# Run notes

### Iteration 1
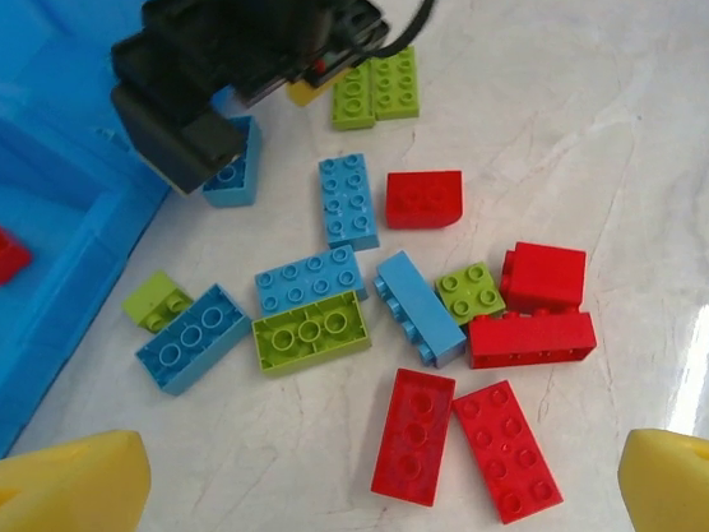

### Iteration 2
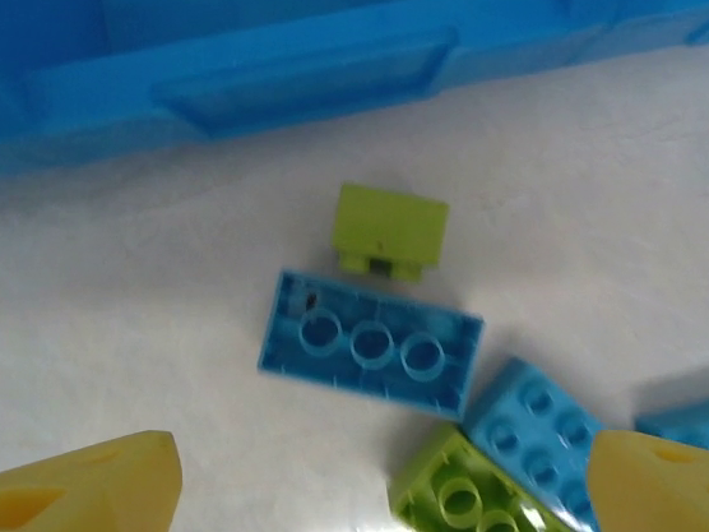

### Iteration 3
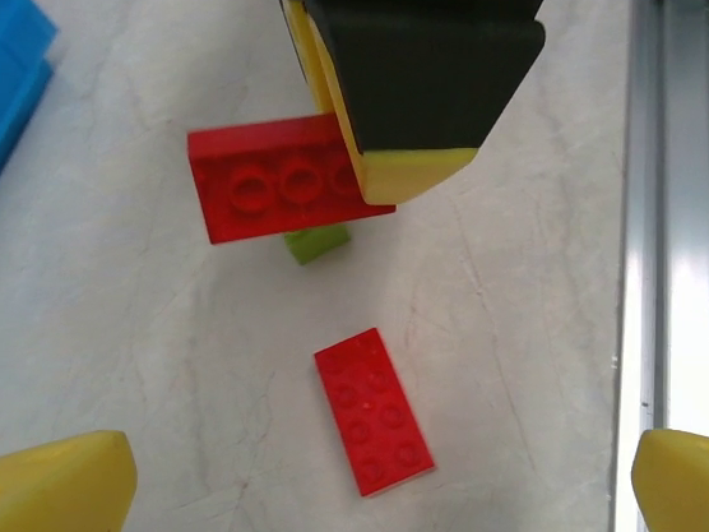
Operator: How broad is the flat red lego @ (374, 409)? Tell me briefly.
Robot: For the flat red lego @ (374, 409), the width is 3.1 centimetres.
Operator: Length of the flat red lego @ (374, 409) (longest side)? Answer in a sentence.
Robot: Along its longest axis, the flat red lego @ (374, 409) measures 6.3 centimetres.
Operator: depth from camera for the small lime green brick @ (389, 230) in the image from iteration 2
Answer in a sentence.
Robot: The small lime green brick @ (389, 230) in the image from iteration 2 sits 14.3 centimetres from the camera.
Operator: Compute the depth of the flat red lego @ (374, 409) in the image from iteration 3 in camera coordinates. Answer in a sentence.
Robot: Looking through the camera, the flat red lego @ (374, 409) in the image from iteration 3 is about 20.8 centimetres away.
